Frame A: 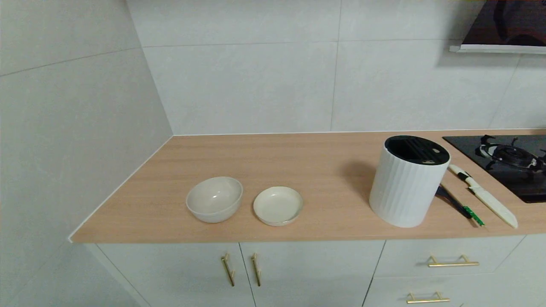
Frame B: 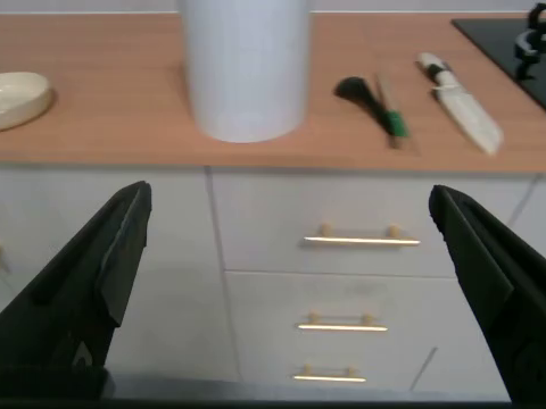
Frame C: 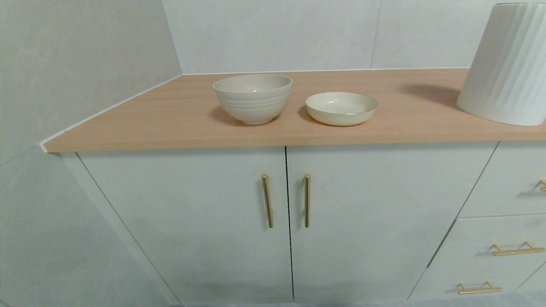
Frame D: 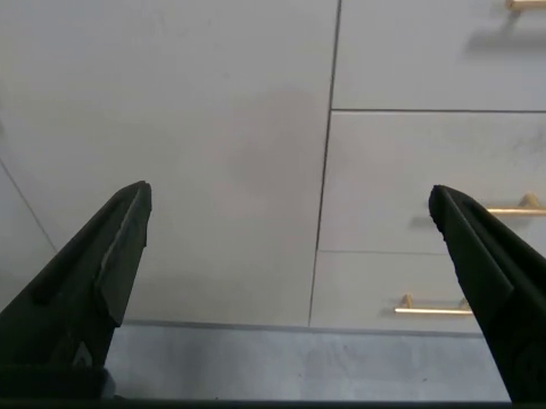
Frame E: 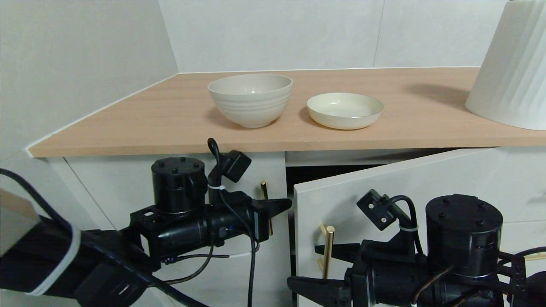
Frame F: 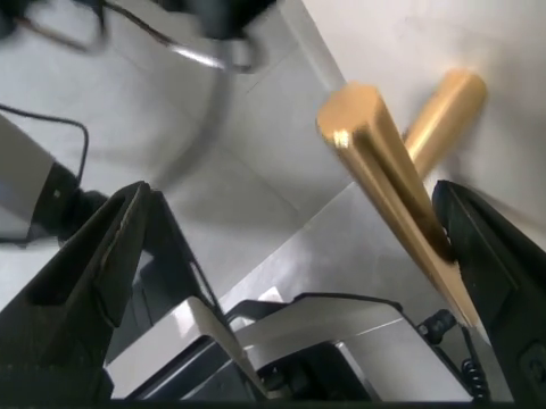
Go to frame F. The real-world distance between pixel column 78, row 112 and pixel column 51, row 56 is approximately 8.0 cm.
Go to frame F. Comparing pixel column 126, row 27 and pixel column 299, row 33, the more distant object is pixel column 299, row 33.
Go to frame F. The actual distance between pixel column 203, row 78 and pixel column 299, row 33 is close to 16.7 cm.
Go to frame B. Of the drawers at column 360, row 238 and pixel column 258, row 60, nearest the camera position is pixel column 258, row 60.
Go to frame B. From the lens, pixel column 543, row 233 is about 47.9 cm away.
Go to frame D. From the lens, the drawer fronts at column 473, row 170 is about 42.9 cm away.
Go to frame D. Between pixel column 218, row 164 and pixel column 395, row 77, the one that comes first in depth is pixel column 395, row 77.
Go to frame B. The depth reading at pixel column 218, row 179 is 44.8 cm.
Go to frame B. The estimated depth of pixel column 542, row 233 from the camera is 47.9 cm.
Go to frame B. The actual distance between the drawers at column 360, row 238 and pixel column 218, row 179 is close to 21.0 cm.
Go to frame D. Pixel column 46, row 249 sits 56.5 cm from the camera.
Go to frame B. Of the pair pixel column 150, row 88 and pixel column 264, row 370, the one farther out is pixel column 264, row 370.
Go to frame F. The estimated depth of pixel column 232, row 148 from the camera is 66.0 cm.
